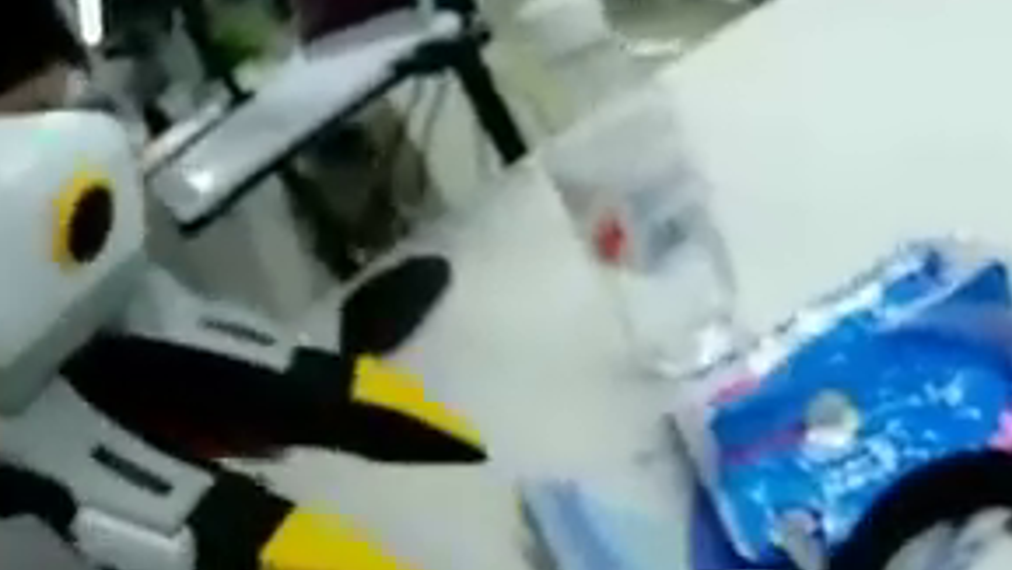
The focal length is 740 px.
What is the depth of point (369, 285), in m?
0.515
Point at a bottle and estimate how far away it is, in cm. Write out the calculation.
Position in the image: (625, 166)
Edges: (566, 206), (688, 152)
Span in the image = sqrt((688 - 566)^2 + (206 - 152)^2) = 133 px
Real span ≈ 5.3 cm
Depth = focal length * real span / span in the image = 740 * 5.3 / 133 = 29.5 cm
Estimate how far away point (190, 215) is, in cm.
47.1
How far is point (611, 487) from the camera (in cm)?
27.8
